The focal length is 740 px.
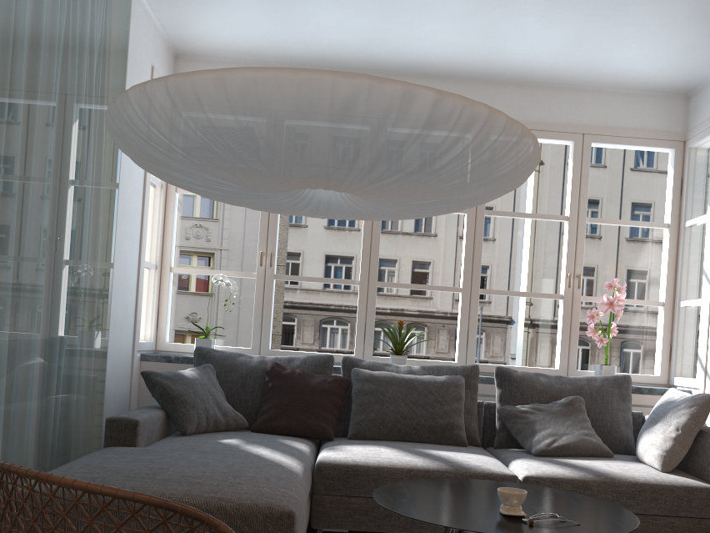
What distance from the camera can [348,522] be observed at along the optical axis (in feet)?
10.8

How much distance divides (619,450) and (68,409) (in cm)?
296

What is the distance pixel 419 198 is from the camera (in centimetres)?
246

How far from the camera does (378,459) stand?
134 inches

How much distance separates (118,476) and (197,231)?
61801 mm

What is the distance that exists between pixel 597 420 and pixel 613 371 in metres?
0.66

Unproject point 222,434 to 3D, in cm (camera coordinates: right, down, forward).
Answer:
(-69, 87, 376)

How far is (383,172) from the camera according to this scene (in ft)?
7.23

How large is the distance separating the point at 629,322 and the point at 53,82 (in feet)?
172

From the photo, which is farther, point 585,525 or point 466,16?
point 466,16

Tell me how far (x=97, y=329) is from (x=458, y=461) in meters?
1.94

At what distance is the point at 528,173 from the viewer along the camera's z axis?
8.31ft

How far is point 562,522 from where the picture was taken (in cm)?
210

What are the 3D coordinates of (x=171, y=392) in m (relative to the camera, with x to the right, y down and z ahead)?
(-0.95, 0.65, 3.78)

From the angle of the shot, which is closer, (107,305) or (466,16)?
(107,305)

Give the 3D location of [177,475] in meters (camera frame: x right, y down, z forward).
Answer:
(-0.65, 0.76, 2.63)

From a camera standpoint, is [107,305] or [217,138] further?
[107,305]

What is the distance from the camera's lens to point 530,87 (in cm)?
509

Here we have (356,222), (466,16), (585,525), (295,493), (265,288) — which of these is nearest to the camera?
(585,525)

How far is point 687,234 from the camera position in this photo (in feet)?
55.4

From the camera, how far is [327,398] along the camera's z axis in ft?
13.3

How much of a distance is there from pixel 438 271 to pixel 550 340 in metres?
10.8

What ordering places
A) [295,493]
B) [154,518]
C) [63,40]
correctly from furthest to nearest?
[63,40]
[295,493]
[154,518]
